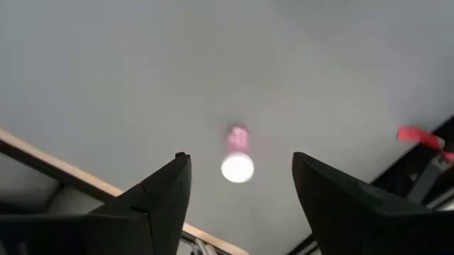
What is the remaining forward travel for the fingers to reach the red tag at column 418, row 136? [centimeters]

The red tag at column 418, row 136: 11.0 centimeters.

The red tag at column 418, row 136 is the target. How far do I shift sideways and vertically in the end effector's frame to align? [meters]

Go 0.175 meters right and 0.032 meters down.

